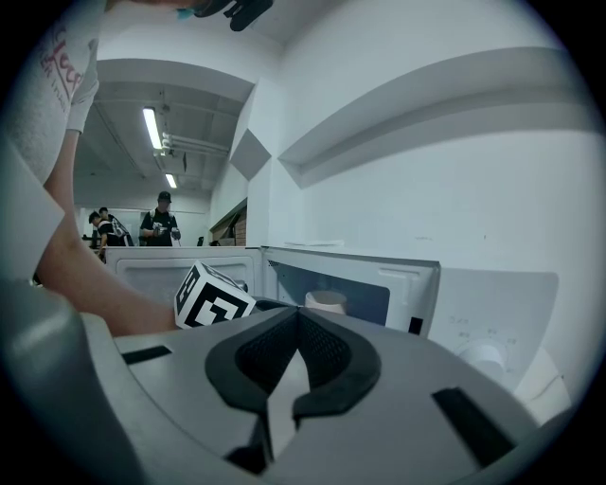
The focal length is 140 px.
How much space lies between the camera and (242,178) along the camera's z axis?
1.478 m

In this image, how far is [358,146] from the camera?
1.721ft

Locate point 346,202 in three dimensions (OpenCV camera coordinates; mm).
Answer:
(190, -159, 592)

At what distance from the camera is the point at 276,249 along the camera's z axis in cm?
31.5

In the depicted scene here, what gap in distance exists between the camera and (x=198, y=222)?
4.888m

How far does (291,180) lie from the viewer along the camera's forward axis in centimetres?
80.1

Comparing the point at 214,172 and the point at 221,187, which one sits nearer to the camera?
the point at 221,187

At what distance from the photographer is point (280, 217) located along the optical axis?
756 millimetres

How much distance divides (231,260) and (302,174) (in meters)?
0.707

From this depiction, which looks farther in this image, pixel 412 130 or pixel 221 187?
pixel 221 187

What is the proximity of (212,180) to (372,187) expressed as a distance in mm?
5458

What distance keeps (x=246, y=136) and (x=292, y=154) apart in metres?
0.297

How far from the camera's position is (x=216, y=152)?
257.9cm

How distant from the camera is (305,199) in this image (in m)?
0.810

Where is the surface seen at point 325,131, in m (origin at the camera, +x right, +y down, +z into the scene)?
(0.098, -0.456, 0.516)

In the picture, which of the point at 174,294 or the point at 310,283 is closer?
the point at 174,294

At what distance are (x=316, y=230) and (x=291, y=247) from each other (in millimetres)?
477

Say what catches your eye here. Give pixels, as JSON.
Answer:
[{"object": "cup", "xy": [327, 301]}]
